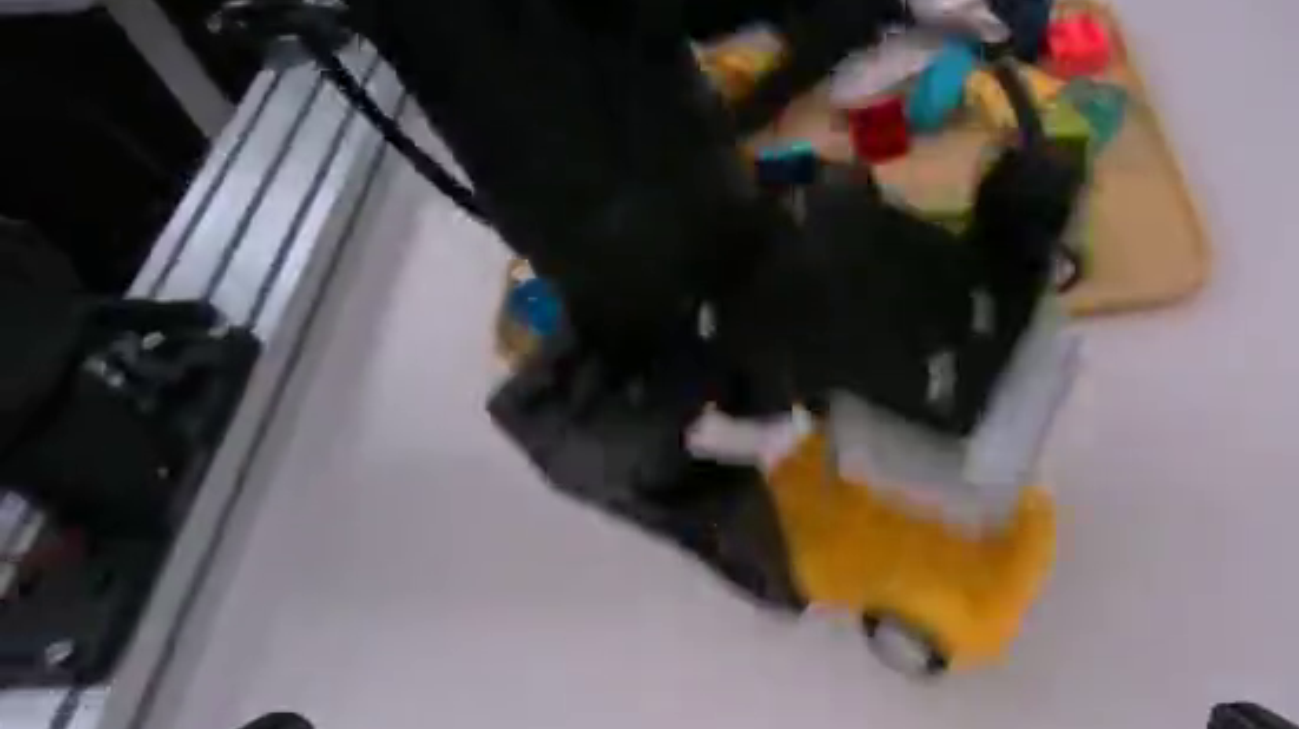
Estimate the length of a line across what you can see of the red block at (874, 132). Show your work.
Real size ≈ 3.3 cm
Edge pixels: (851, 139), (906, 124)
Size in the image = √((906 - 851)² + (139 - 124)²) = 57 px
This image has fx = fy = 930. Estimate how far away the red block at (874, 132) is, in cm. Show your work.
Depth = focal length · real size / size in the image = 930 · 3.3 / 57 = 53.8 cm
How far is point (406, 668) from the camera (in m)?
0.42
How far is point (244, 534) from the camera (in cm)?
47.9
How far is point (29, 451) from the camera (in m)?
0.39
